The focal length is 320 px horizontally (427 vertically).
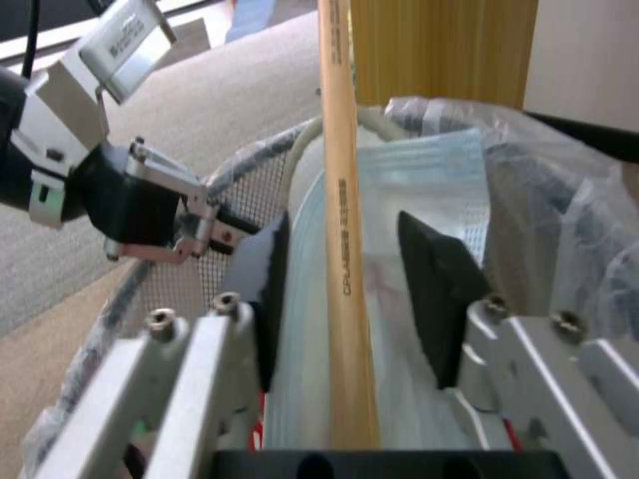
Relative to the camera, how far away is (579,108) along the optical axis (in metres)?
0.76

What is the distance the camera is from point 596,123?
746mm

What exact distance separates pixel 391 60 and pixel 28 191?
0.35 m

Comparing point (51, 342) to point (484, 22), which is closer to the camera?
point (484, 22)

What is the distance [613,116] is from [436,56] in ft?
1.90

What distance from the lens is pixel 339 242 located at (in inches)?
4.19

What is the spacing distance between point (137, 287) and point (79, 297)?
68.7 centimetres

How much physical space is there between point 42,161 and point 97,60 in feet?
0.14

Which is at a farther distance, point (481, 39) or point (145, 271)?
point (481, 39)

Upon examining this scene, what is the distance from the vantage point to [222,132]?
1201 mm

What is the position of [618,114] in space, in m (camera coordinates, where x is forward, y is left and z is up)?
(0.708, -0.659, 0.210)

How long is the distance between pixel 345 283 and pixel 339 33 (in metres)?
0.08

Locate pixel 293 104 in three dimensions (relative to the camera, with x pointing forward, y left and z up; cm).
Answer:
(124.9, 10.2, 39.4)

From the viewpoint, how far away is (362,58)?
362 mm

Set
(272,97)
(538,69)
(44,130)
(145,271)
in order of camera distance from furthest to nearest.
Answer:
(272,97)
(538,69)
(145,271)
(44,130)

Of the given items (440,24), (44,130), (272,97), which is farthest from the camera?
(272,97)

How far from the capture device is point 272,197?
223mm

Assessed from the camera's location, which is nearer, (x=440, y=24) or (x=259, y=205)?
(x=259, y=205)

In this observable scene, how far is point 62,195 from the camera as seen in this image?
0.499 ft

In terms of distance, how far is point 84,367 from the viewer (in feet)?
0.51

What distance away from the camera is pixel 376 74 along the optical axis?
370mm

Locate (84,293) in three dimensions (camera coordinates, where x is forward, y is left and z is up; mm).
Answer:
(724, 531, -88)

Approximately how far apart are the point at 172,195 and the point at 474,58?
1.559ft
